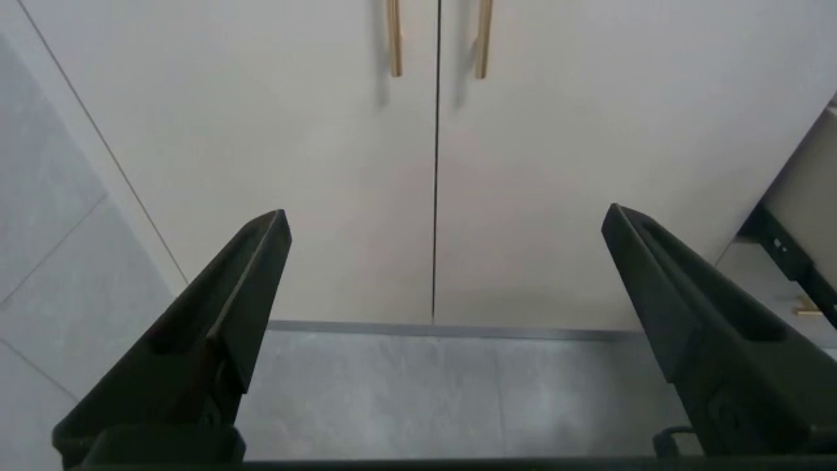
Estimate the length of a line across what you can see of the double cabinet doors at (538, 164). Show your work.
Actual size ≈ 78.5 cm
Opposite edges: (119, 164), (782, 164)
Size in pixels = 782 - 119 = 663 px
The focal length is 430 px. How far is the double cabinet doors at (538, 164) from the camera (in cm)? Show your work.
Distance from the camera = focal length × actual size / size in pixels = 430 × 78.5 / 663 = 50.9 cm
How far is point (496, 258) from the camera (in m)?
0.598
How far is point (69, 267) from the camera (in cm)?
50.8
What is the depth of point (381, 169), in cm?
49.9
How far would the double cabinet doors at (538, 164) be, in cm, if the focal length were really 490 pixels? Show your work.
Distance from the camera = focal length × actual size / size in pixels = 490 × 78.5 / 663 = 58.0 cm
